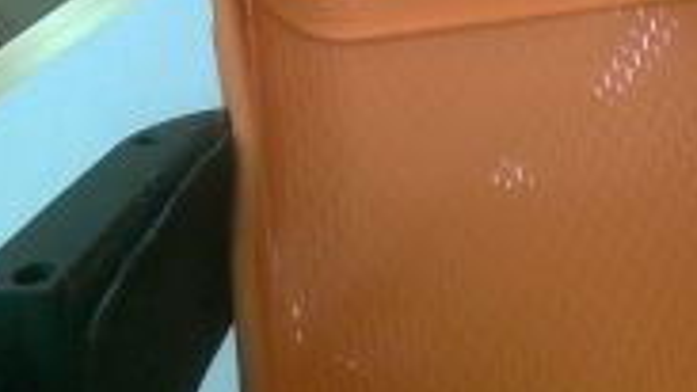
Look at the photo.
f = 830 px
pixel column 318, row 275 distance from viewpoint: 87 mm
camera depth of pixel column 112, row 100: 338 mm
3D dist pixel column 318, row 275 to pixel column 199, row 173: 16 mm
pixel column 199, row 173 distance from lens: 81 mm
depth to pixel column 432, row 39: 88 mm
distance from camera to pixel column 615, row 157: 84 mm
distance from camera to pixel column 241, row 17: 87 mm
viewer distance to pixel column 158, row 382: 75 mm
